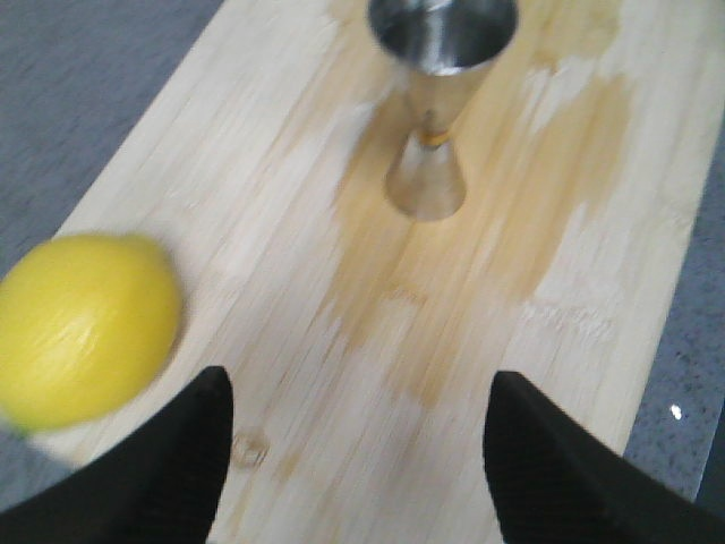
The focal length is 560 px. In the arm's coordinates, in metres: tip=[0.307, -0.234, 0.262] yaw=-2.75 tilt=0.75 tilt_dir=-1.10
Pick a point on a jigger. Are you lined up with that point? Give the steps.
Jigger: at (444, 44)
Going straight down, the gripper lands at: (372, 443)
Gap right in the image ≈ 0.024 m
Gap up in the image ≈ 0.124 m
Image right, in the arm's axes = (cos(yaw), sin(yaw)) = (cos(-2.75), sin(-2.75)) = (-0.924, -0.382)
Image up, in the arm's axes = (-sin(yaw), cos(yaw)) = (0.382, -0.924)
Move = gap right × image right + gap up × image up = 0.024 × (-0.924, -0.382) + 0.124 × (0.382, -0.924) = (0.025, -0.124) m
Goal = tip + move = (0.307, -0.234) + (0.025, -0.124) = (0.332, -0.358) m
Length of the move = √(0.025² + (-0.124)²) = 0.126 m
Lined up (within 0.02 m)? 0.126 ≥ 0.02, so no
